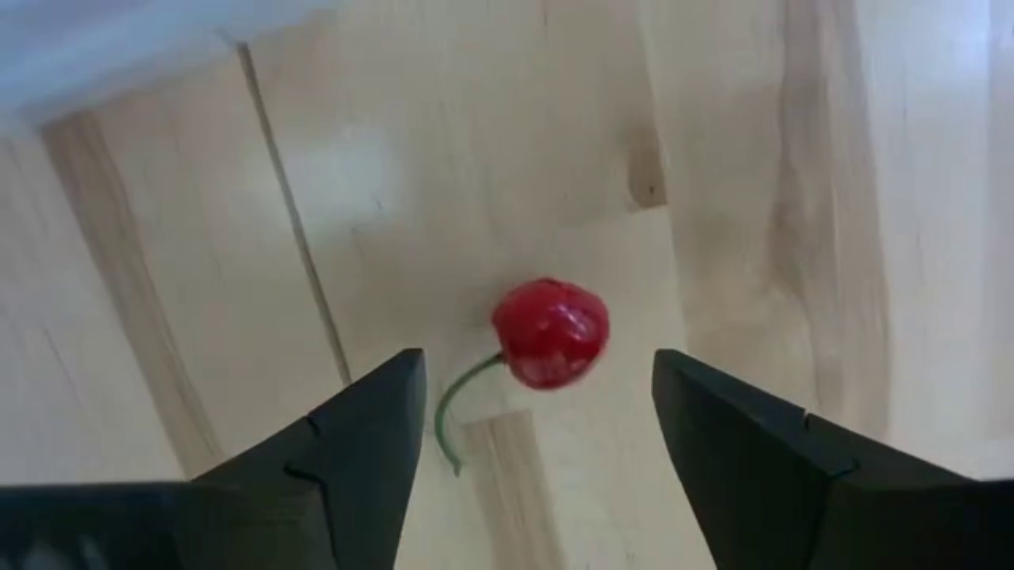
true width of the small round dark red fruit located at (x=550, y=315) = 2.5 cm
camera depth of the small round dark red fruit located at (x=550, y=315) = 11.6 cm
